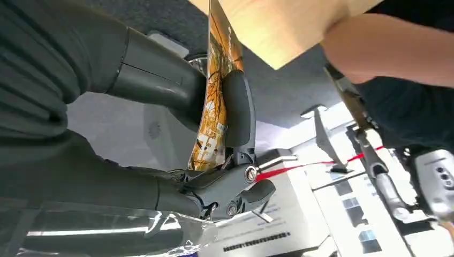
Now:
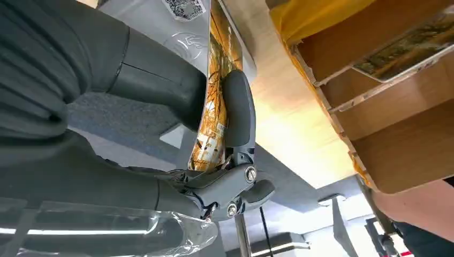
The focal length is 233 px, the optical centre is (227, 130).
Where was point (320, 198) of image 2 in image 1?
[303, 111]
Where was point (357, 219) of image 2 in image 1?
[338, 128]
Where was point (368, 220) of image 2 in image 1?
[348, 127]
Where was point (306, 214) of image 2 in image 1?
[291, 129]
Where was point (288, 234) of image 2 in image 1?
[276, 150]
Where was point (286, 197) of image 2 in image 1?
[269, 115]
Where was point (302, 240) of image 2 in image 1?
[290, 154]
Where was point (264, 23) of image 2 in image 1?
out of view
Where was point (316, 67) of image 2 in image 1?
out of view
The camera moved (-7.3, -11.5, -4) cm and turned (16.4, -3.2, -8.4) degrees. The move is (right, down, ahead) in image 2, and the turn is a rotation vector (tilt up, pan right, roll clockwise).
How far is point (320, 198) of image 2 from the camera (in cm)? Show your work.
Match in image 1: (303, 111)
Lens distortion: small
With the camera's turn undone = (303, 111) rotated by (-16.4, 3.2, 8.4) degrees = (317, 191)
Disparity in y = 191 - 198 = -7 px, too small to triangulate
Estimated depth ≈ 345.5 cm
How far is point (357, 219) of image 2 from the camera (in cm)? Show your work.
Match in image 1: (338, 128)
Lens distortion: small
With the camera's turn undone = (338, 128) rotated by (-16.4, 3.2, 8.4) degrees = (355, 216)
Disparity in y = 216 - 219 = -3 px, too small to triangulate
Estimated depth ≈ 531.3 cm
